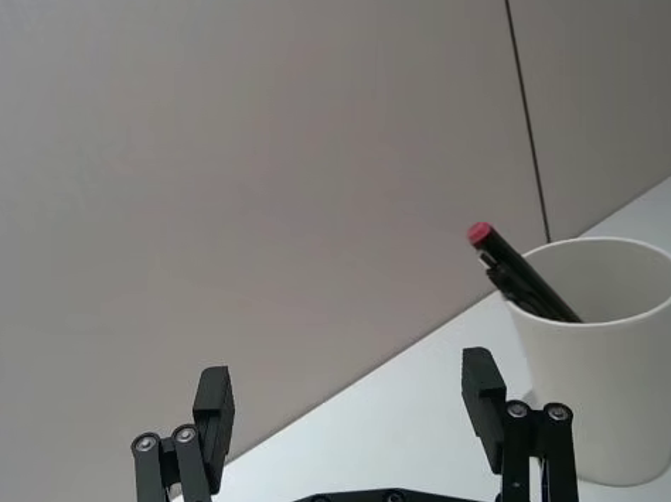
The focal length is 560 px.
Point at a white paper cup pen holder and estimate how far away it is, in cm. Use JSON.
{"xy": [606, 357], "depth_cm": 26.3}
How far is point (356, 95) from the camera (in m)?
0.411
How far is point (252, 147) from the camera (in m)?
0.376
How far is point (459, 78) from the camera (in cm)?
45.6
